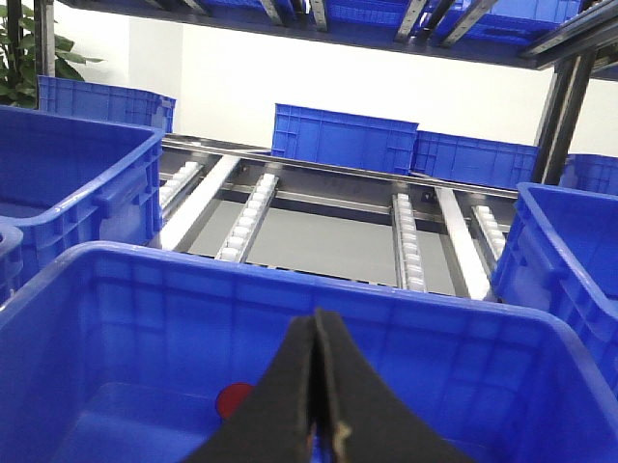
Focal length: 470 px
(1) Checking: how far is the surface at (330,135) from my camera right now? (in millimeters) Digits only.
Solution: 1442
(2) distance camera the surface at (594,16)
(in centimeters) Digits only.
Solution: 138.9
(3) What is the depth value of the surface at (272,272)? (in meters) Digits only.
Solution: 0.416
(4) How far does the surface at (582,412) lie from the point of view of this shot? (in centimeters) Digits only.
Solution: 34.1
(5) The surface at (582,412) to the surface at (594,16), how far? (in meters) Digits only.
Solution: 1.428
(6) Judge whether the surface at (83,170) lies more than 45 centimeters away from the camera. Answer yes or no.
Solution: Yes.
